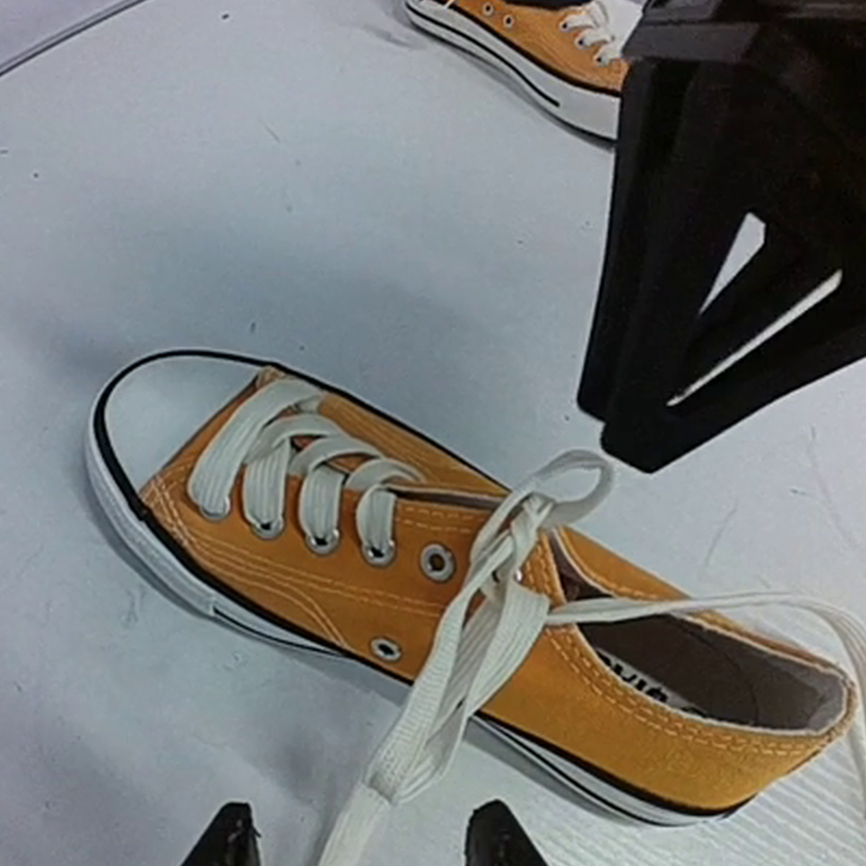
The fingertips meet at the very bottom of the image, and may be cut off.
How far do I shift left or right to line up with the tongue at (569, 571), in cm? Just the number. Use signs: + is right. Answer: 4.9
Depth estimate for the tongue at (569, 571), please. Report lengths in cm. Just the number. Answer: 17.8
